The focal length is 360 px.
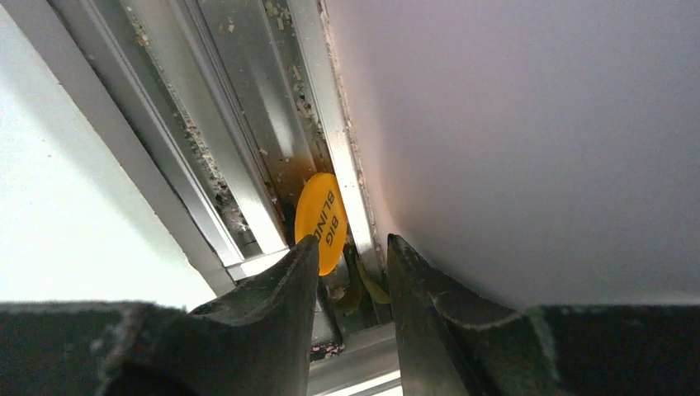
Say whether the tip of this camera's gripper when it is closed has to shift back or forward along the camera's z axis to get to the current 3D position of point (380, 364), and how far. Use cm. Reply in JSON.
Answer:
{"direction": "forward", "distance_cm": 5.1}

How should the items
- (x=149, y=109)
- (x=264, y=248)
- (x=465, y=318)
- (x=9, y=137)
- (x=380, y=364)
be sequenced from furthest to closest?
(x=380, y=364) > (x=264, y=248) > (x=149, y=109) > (x=9, y=137) > (x=465, y=318)

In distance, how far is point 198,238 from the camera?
0.440 feet

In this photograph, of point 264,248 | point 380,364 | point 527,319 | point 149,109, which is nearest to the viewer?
point 527,319

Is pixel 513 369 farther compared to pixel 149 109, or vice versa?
pixel 149 109

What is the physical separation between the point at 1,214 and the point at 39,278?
2.5 cm

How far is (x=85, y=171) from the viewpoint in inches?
3.72

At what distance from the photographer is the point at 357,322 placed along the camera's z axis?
0.216 metres

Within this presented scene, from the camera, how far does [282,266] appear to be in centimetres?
10.4

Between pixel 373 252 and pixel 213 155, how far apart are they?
0.367ft

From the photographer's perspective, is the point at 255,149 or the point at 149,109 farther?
the point at 255,149

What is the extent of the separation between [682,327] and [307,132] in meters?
0.143

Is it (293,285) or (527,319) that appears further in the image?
(293,285)

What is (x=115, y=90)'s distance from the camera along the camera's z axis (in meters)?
0.103

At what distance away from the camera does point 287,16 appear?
133 millimetres

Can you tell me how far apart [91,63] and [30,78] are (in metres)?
0.020

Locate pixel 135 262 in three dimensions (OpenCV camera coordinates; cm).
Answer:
(-7.1, 2.1, 11.6)

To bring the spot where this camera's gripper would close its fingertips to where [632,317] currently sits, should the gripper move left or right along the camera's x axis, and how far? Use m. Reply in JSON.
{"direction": "right", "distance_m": 0.027}

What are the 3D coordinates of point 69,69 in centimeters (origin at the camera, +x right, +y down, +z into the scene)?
(-7.0, -3.2, 8.7)

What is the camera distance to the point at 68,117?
0.086 metres

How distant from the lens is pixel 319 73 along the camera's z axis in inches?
5.75

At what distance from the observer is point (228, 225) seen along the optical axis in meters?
0.146

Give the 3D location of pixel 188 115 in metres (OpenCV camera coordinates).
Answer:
(-0.055, -0.028, 0.118)

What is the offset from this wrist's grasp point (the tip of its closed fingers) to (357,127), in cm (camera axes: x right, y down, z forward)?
(0.2, -4.9, 0.8)

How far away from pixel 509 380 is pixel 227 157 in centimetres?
11.3

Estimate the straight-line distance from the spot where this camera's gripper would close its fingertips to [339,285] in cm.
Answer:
7.4

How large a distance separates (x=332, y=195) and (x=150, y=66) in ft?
0.307
